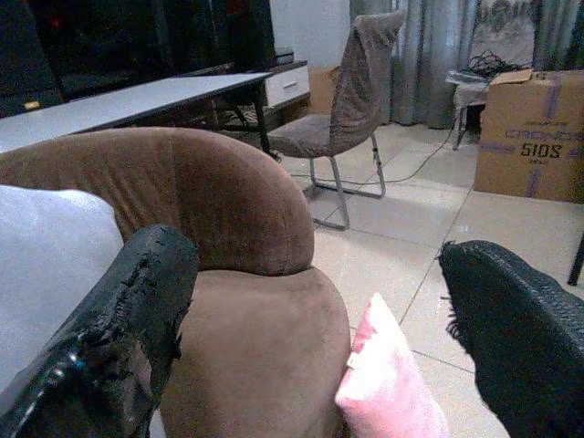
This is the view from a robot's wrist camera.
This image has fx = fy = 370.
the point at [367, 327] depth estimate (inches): 28.1
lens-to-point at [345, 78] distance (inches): 52.1
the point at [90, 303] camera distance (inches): 2.5
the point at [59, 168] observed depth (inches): 31.4
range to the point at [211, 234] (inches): 33.0
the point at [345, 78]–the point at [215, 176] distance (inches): 29.4
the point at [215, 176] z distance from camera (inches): 31.9
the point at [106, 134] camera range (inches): 34.0
